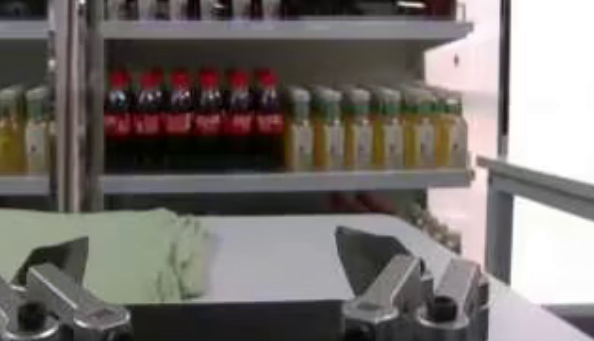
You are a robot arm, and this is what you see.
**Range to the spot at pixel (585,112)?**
approximately 2.21m

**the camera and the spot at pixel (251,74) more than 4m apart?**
no

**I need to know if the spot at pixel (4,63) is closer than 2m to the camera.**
yes

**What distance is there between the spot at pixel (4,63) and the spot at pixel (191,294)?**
approximately 1.40m

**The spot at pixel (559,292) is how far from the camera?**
approximately 2.33m

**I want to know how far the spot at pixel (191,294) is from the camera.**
approximately 0.48m

